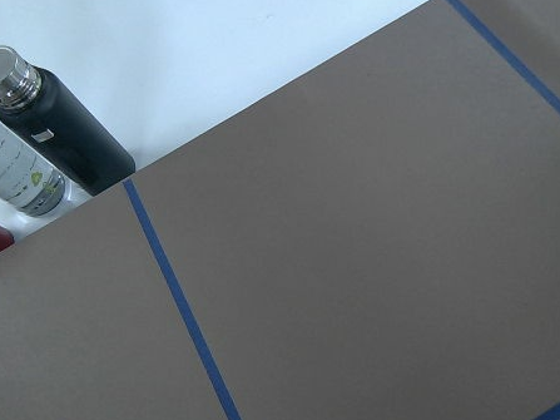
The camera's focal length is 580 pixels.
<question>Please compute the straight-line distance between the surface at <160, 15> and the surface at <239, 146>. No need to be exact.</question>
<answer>357 millimetres</answer>
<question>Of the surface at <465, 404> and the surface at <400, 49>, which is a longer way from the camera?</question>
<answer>the surface at <400, 49></answer>
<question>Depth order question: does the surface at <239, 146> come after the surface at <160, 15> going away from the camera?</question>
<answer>no</answer>
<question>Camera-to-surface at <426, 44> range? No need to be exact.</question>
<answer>607 millimetres</answer>
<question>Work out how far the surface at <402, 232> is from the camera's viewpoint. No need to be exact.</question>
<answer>530 millimetres</answer>
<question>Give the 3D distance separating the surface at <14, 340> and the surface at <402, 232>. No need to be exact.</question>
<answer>386 millimetres</answer>
